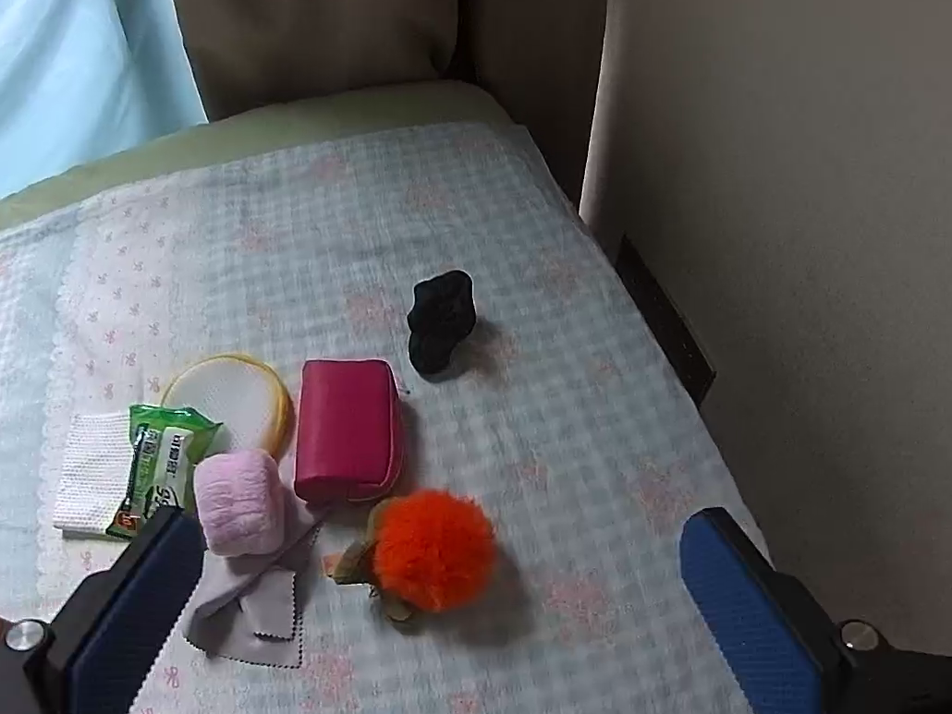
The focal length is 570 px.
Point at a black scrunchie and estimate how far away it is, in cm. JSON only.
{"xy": [443, 322], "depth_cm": 42.7}
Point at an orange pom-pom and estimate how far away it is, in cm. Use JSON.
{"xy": [433, 551], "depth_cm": 30.4}
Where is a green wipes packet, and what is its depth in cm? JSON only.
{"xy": [164, 465], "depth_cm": 36.1}
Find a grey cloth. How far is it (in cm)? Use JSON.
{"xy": [253, 598], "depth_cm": 33.9}
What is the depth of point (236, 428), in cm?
40.9
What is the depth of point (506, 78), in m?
0.72
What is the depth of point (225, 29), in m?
0.61
